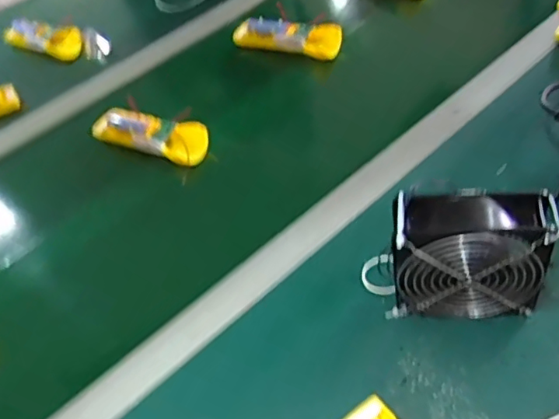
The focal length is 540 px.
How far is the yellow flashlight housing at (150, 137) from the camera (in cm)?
68.7
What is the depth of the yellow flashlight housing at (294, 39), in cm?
78.8
